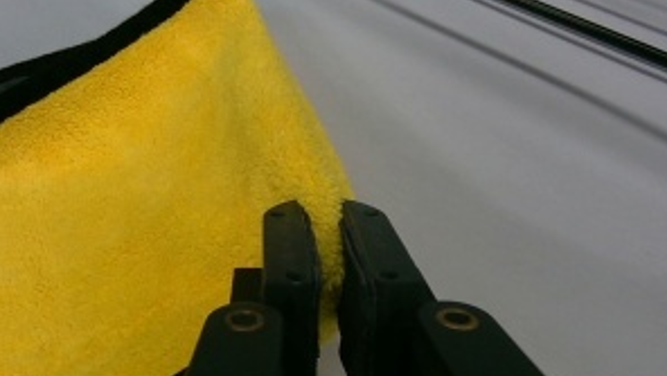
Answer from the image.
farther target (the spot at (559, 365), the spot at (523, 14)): spot at (523, 14)
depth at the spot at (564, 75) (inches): 7.4
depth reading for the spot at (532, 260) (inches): 6.3
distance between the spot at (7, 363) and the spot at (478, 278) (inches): 6.3
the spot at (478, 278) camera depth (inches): 6.2
